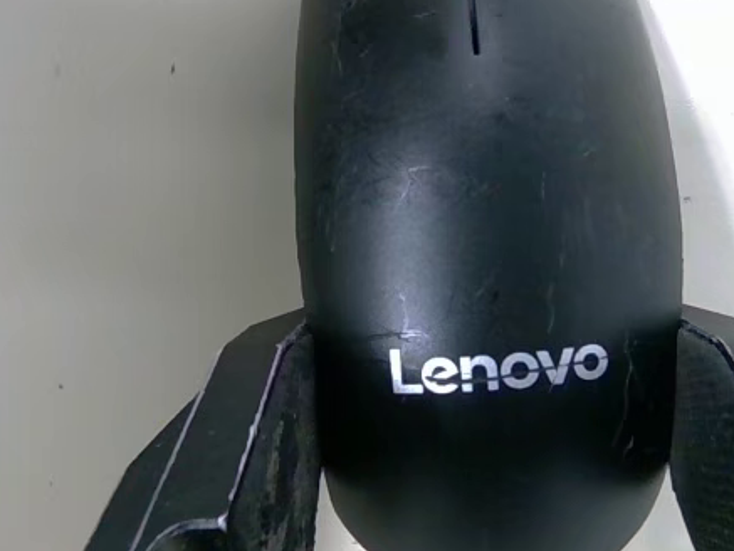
Would pixel (644, 484) be more than 40 millimetres from the camera in this shot? Reply YES or NO.
Answer: YES
Depth of pixel (392, 346) from the viewer? Use millimetres. Leave out the unit.
Answer: 79
Estimate the true distance between pixel (392, 346) and pixel (731, 390). Use millimetres. Leave out the unit.
Answer: 39
Pixel (425, 390) — depth? Use millimetres. Leave out the unit.
Answer: 78
In this picture, how far from the camera is pixel (372, 422)? Use millimetres. Leave out the unit.
Answer: 81
What's the distance to pixel (731, 390) from the camera position? Use millimetres. Leave out the unit.
Answer: 66
does pixel (259, 449) exceed 40 millimetres in distance from the camera
Reply YES or NO.
Answer: YES
